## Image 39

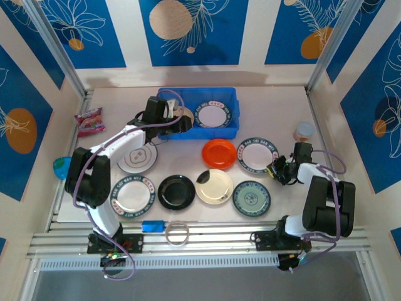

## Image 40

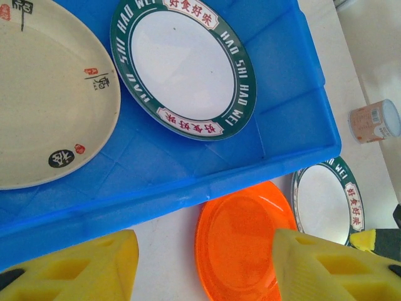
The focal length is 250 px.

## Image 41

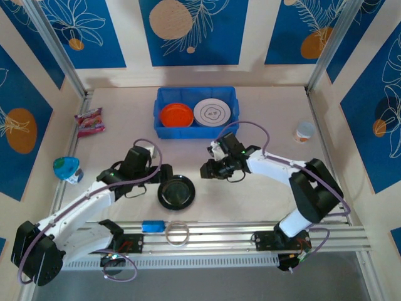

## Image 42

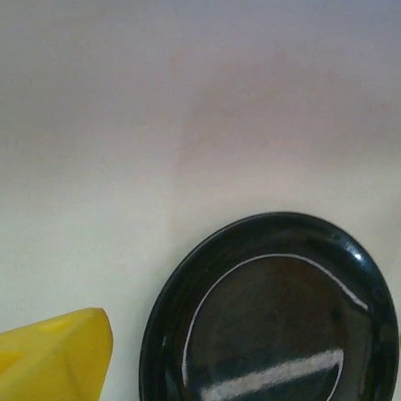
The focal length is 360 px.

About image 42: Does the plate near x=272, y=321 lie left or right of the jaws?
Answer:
right
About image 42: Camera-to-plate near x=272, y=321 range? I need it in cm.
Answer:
19.9 centimeters
